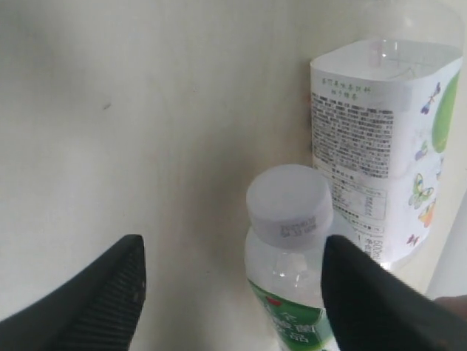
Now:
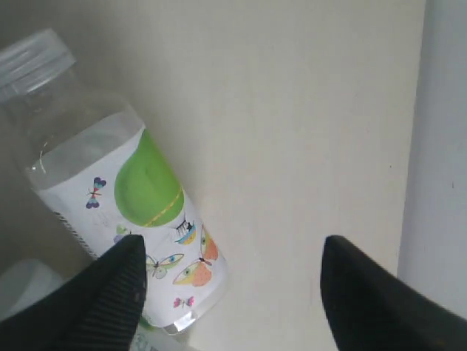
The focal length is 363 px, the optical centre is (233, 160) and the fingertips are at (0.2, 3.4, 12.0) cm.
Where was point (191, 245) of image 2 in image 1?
[438, 183]
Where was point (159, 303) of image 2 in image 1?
[400, 236]
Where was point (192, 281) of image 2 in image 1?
[425, 220]
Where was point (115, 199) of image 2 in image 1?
[436, 111]
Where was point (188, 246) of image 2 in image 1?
[437, 183]
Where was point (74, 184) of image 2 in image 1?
[427, 82]
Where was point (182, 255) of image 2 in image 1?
[433, 190]
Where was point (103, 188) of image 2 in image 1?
[437, 95]
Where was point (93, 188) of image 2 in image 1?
[434, 92]
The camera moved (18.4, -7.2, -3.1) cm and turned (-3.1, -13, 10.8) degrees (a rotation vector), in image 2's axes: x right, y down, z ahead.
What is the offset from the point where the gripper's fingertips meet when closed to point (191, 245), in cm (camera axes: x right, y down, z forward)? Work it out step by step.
In image 1: (438, 183)
Lens distortion: small
With the camera's turn undone = (438, 183) rotated by (3.1, 13, -10.8) degrees = (564, 111)
Shift in x = 564 − 191 = 373 px
Pixels from centre = 564 − 233 = 331 px
Depth = (focal length × move right − pixels from centre × move ahead) / shift = (363 × 18.4 − 331 × (-3.1)) / 373 = (6679.2 − (-1026.1)) / 373 = 7705.3 / 373 = 20.7 cm
Right of the camera = (x − centre x) × depth / focal length = (191 − 233) × 20.7 / 363 = -2.4 cm
Down from the camera = (y − centre y) × depth / focal length = (245 − 160) × 20.7 / 363 = 4.8 cm
From the fingertips = (right, down, depth) − fingertips = (-2.4, 4.8, 20.7) − (0.2, 3.4, 12.0) = (-2.6, 1.4, 8.7) cm
If I closed now, would that point be between the fingertips? no
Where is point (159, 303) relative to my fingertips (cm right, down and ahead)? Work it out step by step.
In image 1: (400, 236)
Lens distortion: small
With the camera's turn undone = (400, 236) rotated by (3.1, 13, -10.8) degrees = (523, 180)
Shift in x = 523 − 159 = 364 px
Pixels from centre = 523 − 233 = 290 px
Depth = (focal length × move right − pixels from centre × move ahead) / shift = (363 × 18.4 − 290 × (-3.1)) / 364 = (6679.2 − (-899)) / 364 = 7578.2 / 364 = 20.8 cm
Right of the camera = (x − centre x) × depth / focal length = (159 − 233) × 20.8 / 363 = -4.2 cm
Down from the camera = (y − centre y) × depth / focal length = (303 − 160) × 20.8 / 363 = 8.2 cm
From the fingertips = (right, down, depth) − fingertips = (-4.2, 8.2, 20.8) − (0.2, 3.4, 12.0) = (-4.4, 4.8, 8.8) cm
If I closed now, would that point be between the fingertips? no
